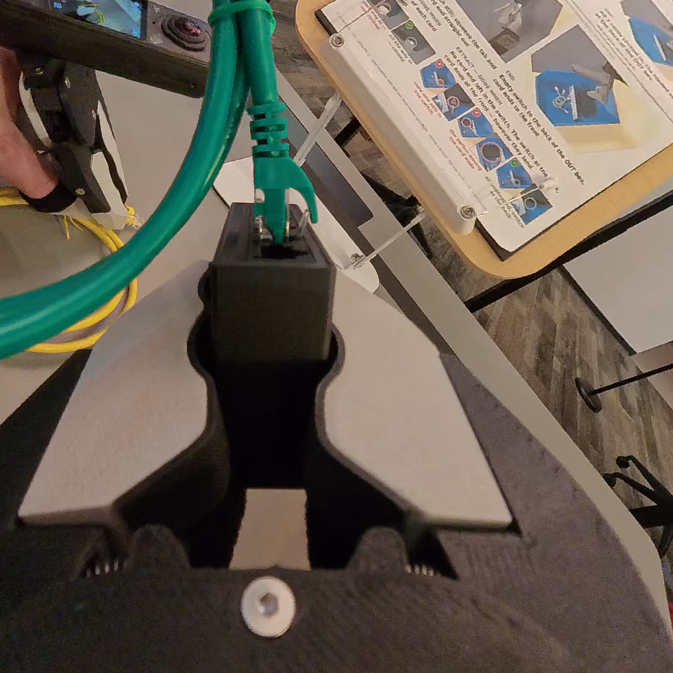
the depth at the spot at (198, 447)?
Approximately 0.070 m.
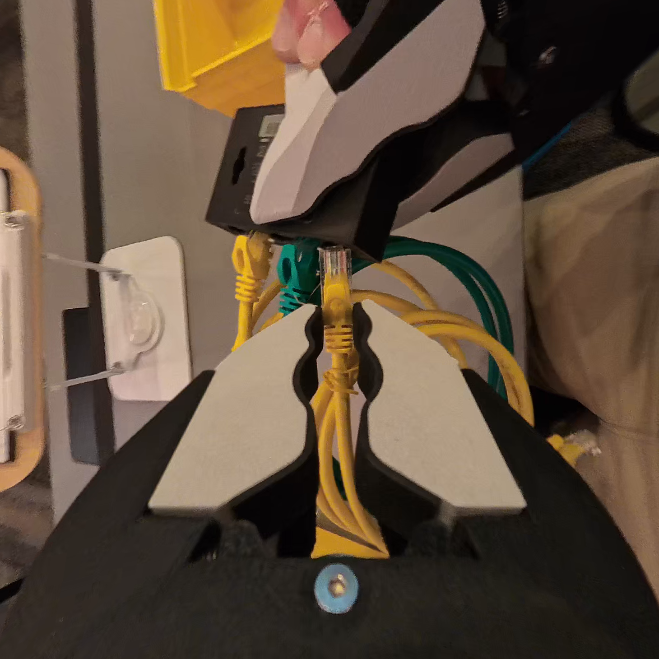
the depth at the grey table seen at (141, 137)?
Approximately 0.530 m.
